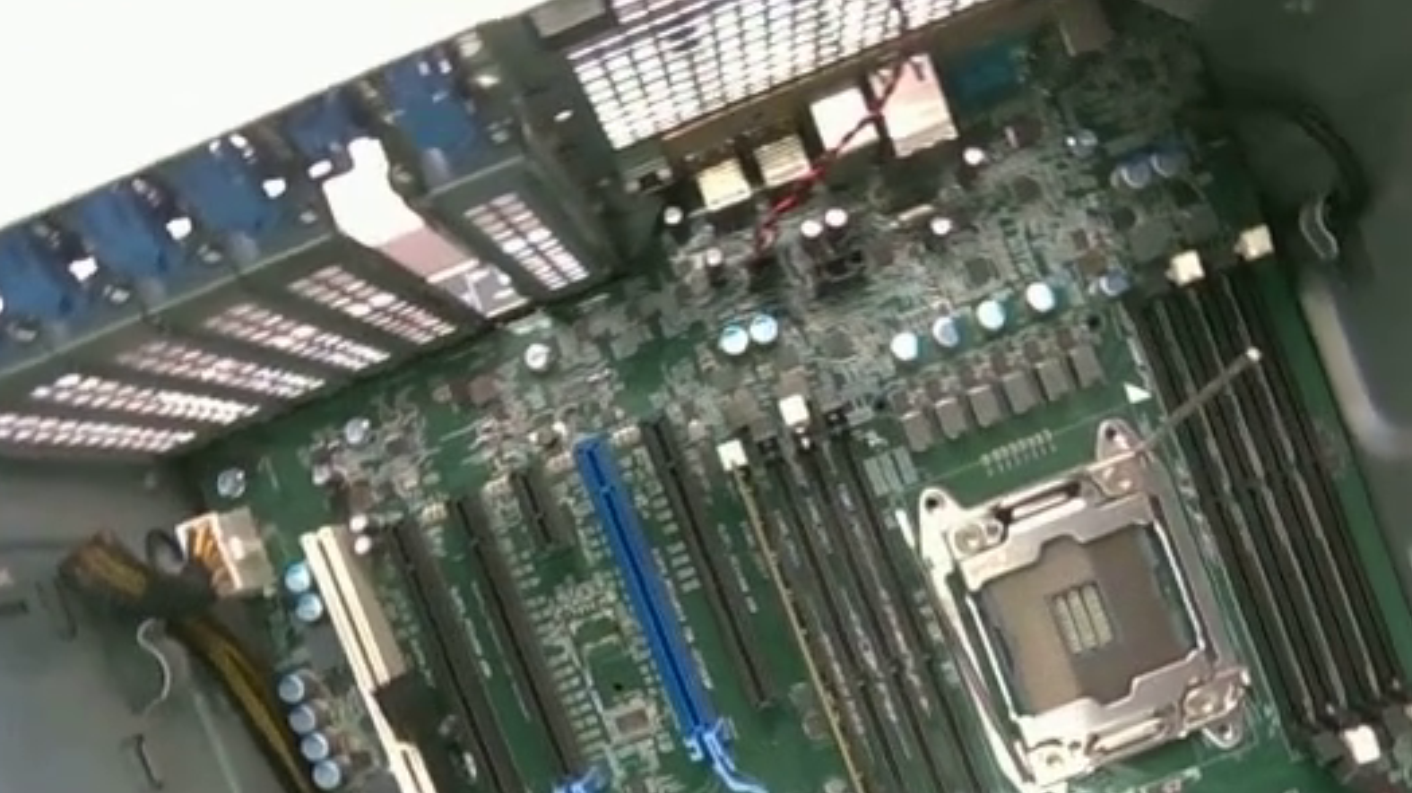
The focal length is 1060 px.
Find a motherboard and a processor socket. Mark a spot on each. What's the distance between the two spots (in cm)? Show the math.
Motherboard: at (923, 517), depth ≈ 31.2 cm
Processor socket: at (1074, 592), depth ≈ 31.1 cm
Offset across the image ≈ 4.9 cm
Depth offset = 31.2 − 31.1 = 0.1 cm
Straight-line distance = √(offset across the image² + depth offset²) = √(4.9² + 0.1²) = 4.9 cm
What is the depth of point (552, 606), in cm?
31.7
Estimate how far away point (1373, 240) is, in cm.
27.3
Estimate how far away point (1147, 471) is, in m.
0.309
